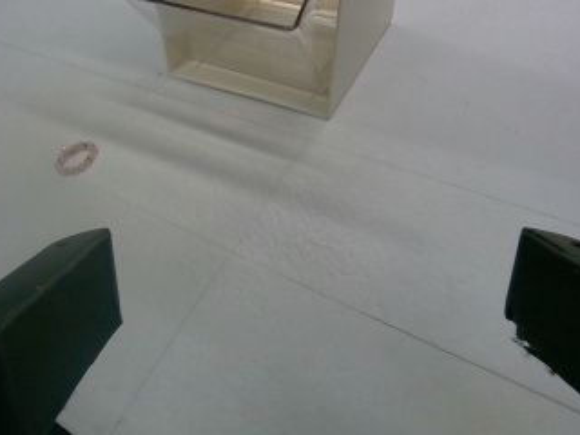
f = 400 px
closest between the point at (490, 265) and the point at (129, 40) ... The point at (490, 265)
the point at (174, 415) distance from viewpoint ... 17.4 centimeters
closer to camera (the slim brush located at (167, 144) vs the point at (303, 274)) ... Not in the image
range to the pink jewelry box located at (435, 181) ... No pink jewelry box in this image
